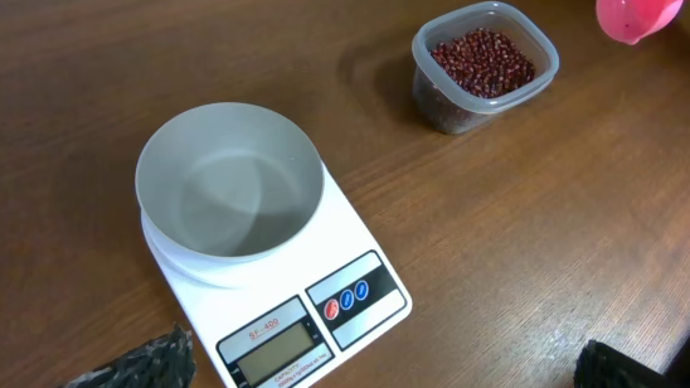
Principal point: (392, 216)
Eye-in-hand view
What move, in cm along the camera axes (x forward, y left, z up), would bring the gripper's fingertips exactly to the blue button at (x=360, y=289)?
=> 23.8, 2.4, -2.6
where's the display relative to the fingertips? xyz in cm, axes x forward, y left, z up
=> 19.5, 9.3, -7.2
